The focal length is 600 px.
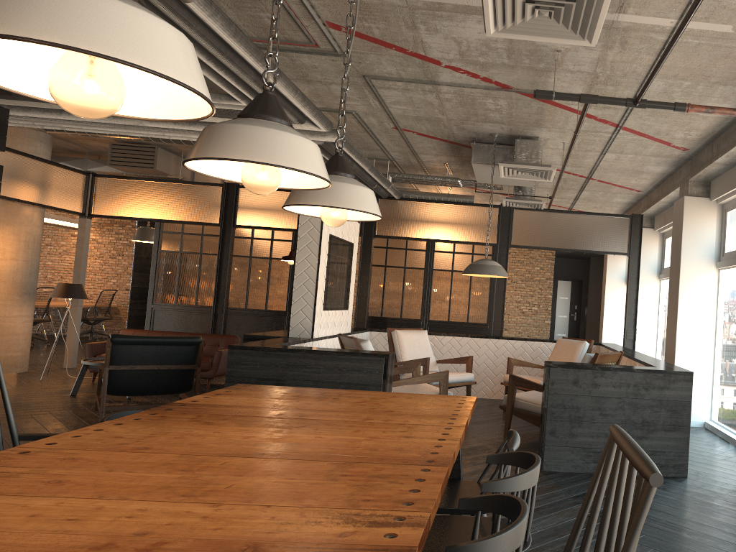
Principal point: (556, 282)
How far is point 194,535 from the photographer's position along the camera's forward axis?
1.10m

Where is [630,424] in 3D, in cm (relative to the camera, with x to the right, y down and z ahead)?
(57, 111, 466)

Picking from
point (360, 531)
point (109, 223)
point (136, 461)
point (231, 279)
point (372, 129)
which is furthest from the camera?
point (109, 223)

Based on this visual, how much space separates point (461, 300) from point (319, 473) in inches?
328

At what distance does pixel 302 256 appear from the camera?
5659 millimetres

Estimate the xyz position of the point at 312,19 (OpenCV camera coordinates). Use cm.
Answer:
(-167, -178, 405)

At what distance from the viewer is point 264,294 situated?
9.57m

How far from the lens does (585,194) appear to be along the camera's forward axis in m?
9.51

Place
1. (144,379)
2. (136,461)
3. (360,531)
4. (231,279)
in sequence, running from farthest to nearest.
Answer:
(231,279) → (144,379) → (136,461) → (360,531)

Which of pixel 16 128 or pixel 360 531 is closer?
pixel 360 531

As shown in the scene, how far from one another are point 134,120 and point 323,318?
2.47 meters

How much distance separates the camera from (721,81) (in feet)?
15.3

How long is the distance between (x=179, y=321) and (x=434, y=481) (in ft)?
32.0

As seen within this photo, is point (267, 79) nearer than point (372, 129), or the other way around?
point (267, 79)

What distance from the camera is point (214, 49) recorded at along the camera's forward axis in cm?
368

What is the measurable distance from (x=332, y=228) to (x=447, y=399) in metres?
3.79

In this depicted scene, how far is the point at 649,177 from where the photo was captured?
804 cm

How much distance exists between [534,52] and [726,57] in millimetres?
1367

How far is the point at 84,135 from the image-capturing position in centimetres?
631

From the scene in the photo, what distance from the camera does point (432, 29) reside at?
4.09m

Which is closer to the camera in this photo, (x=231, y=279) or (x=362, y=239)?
(x=362, y=239)

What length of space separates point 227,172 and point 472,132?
4.95 meters

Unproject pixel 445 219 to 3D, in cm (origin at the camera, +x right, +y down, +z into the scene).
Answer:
(-166, -92, 879)
